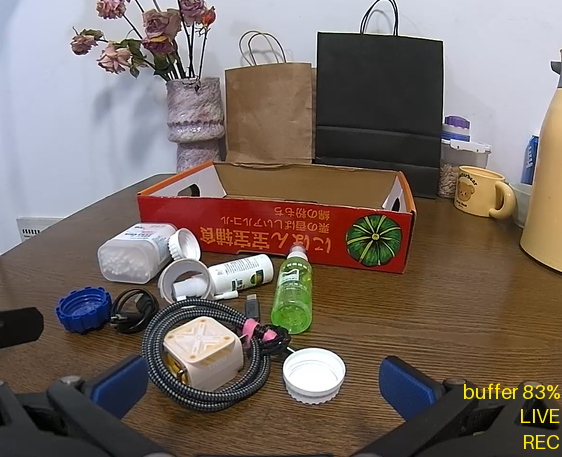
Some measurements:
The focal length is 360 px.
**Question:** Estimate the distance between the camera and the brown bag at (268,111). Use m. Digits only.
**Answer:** 0.757

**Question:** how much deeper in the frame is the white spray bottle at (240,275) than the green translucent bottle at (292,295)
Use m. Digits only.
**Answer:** 0.051

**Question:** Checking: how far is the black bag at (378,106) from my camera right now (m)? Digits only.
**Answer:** 0.653

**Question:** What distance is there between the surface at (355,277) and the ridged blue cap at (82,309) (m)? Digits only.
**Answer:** 0.274

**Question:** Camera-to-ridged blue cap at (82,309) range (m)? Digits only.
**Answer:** 0.278

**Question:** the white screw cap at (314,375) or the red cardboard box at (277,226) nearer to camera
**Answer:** white screw cap

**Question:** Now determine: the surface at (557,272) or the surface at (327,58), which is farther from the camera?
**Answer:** surface at (327,58)

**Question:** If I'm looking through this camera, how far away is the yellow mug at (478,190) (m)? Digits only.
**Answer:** 0.574

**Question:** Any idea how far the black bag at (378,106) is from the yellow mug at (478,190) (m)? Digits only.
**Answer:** 0.248

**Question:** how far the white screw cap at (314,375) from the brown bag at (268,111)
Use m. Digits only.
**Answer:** 0.650

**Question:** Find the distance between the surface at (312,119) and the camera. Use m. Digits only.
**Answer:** 0.742

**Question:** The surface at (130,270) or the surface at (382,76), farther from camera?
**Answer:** surface at (382,76)

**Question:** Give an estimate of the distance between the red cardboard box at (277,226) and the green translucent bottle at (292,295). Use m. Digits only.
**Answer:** 0.125

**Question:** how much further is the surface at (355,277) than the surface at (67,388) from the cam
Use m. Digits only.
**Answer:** 0.297

